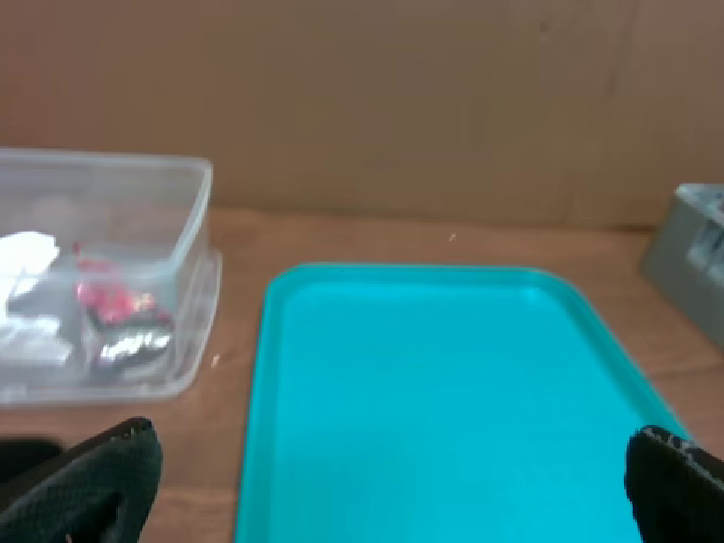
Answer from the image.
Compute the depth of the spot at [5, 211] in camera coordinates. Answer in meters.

~0.437 m

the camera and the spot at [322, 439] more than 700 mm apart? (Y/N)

N

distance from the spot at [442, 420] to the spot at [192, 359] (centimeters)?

~19.1 cm

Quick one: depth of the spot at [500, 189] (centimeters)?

~60.2 cm

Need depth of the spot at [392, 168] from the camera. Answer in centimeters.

~57.9 cm

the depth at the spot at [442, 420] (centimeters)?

~35.0 cm

